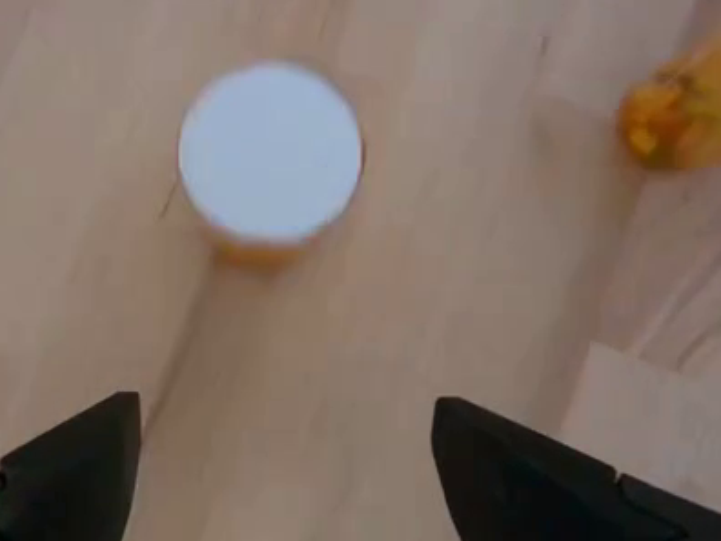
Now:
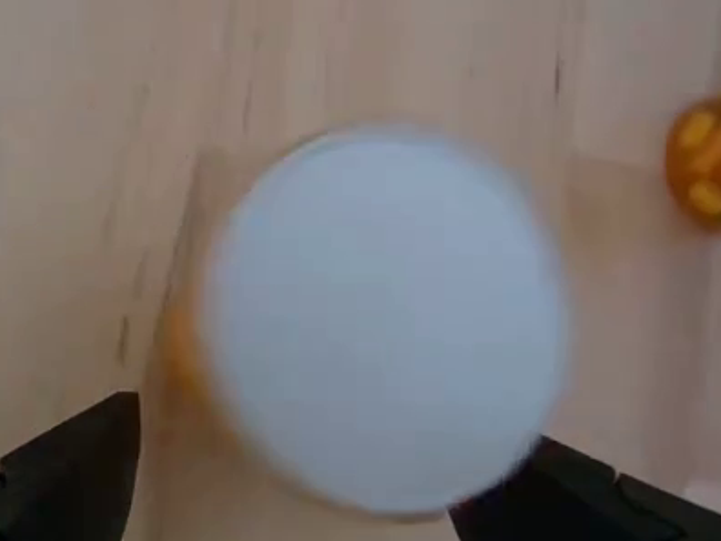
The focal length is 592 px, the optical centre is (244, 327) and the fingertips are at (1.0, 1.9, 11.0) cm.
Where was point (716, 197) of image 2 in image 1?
[650, 140]
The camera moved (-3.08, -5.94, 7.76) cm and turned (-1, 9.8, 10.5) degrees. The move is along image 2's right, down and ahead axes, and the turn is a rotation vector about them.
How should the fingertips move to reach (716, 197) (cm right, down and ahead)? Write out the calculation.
Same point in image 1: (650, 140)
Lens distortion: small
Corrected for the turn = (650, 140) rotated by (1, -9.8, -10.5) degrees = (481, 89)
Shift in x = 481 - 716 = -235 px
Pixels from centre = 481 - 244 = 237 px
Depth = (focal length * move right - pixels from centre * move ahead) / shift = (592 * (-3.08) - 237 * 7.76) / (-235) = (-1823.36 - 1839.12) / (-235) = -3662.48 / (-235) = 15.6 cm
Right of the camera ~ 12.6 cm
Down from the camera ~ -3.5 cm
From the fingertips = (right, down, depth) - fingertips = (12.6, -3.5, 15.6) - (1.0, 1.9, 11.0) = (11.6, -5.4, 4.6) cm
Is that point where the fingertips would close? no
